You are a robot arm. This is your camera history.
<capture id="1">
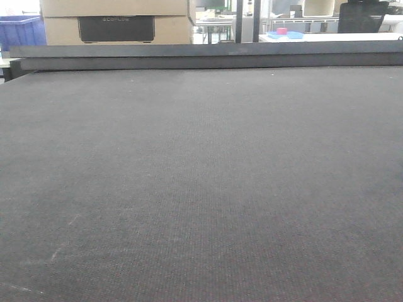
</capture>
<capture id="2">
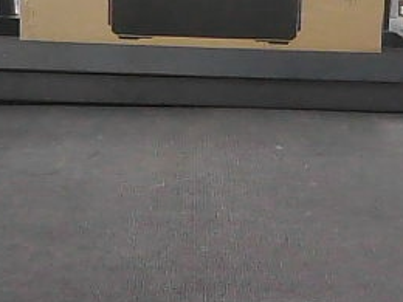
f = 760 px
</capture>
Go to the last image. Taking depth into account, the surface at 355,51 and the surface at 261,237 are 428 millimeters apart.
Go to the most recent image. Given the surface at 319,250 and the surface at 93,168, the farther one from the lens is the surface at 93,168.
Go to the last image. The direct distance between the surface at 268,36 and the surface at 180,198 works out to 345 millimeters.
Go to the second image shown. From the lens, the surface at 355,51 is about 937 millimeters away.
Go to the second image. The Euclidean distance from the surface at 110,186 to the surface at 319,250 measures 212 millimeters.
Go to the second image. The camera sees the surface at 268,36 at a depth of 933 millimeters.
